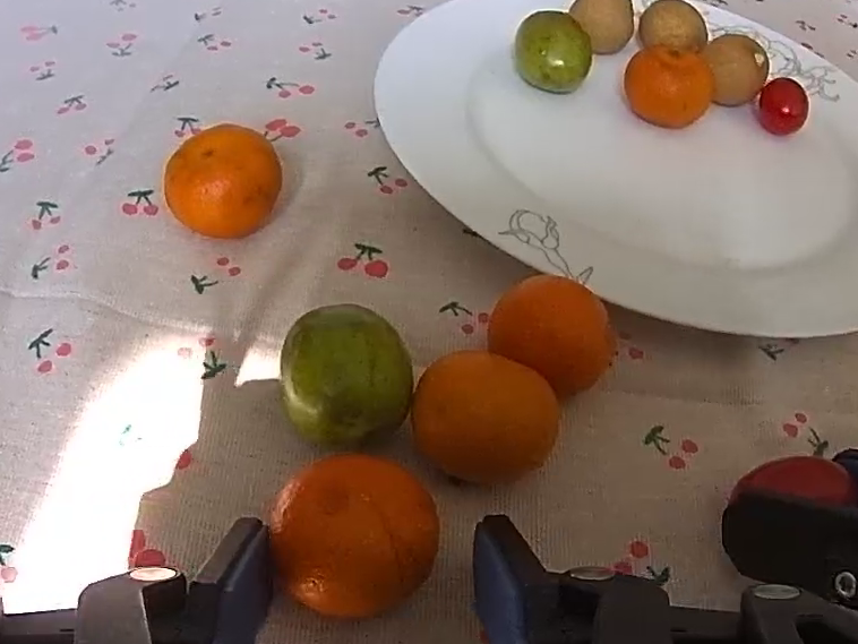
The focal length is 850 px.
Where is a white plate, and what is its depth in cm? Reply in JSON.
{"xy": [732, 229], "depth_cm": 24.2}
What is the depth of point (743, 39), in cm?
27.8
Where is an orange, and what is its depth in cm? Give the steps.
Position in the image: (355, 530)
Edge pixels: (354, 453), (354, 618)
Span in pixels = 618 - 453 = 165 px
True span ≈ 3.1 cm
Depth = focal length * true span / span in pixels = 850 * 3.1 / 165 = 16.0 cm
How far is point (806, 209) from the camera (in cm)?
25.1
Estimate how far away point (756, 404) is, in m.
0.200
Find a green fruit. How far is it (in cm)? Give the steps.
Position in the image: (343, 366)
Edge pixels: (281, 384), (412, 366)
Span in pixels = sqrt((412 - 281)^2 + (384 - 366)^2) = 132 px
True span ≈ 2.8 cm
Depth = focal length * true span / span in pixels = 850 * 2.8 / 132 = 18.0 cm
